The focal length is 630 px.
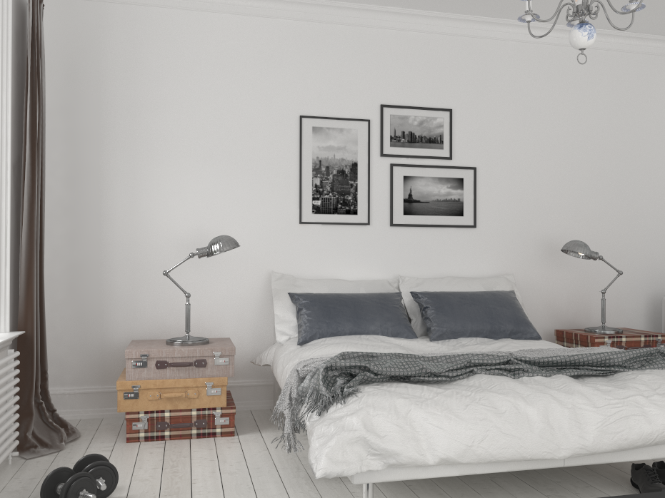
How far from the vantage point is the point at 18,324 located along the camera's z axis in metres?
3.63

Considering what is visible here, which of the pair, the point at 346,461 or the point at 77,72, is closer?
the point at 346,461

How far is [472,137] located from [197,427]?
3033 mm

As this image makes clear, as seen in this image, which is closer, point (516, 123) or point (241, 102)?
point (241, 102)

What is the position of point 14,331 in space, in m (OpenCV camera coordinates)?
(-1.87, 0.49, 3.75)

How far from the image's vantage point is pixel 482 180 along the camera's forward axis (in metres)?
5.08

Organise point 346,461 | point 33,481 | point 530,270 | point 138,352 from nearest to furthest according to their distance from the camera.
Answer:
point 346,461 → point 33,481 → point 138,352 → point 530,270

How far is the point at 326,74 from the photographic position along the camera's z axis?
4.81 metres

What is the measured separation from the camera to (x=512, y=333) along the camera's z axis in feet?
14.3

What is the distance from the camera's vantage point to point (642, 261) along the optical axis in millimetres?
5408

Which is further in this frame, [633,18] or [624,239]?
[624,239]

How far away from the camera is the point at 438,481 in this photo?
3.09 metres

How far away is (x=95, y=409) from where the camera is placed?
4.37m

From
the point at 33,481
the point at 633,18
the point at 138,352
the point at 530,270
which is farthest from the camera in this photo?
the point at 530,270

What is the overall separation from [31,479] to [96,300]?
151 cm

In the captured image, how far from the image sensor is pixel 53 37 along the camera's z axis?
4382mm

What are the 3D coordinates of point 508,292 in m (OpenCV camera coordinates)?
(1.30, 0.32, 4.63)

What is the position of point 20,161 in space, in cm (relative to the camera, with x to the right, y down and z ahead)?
(-189, -53, 387)

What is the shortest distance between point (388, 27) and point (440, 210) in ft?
4.84

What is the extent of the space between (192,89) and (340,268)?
1692 mm

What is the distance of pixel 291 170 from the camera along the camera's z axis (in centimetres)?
473

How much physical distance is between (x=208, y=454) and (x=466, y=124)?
3168 mm

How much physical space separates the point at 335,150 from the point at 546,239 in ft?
6.27
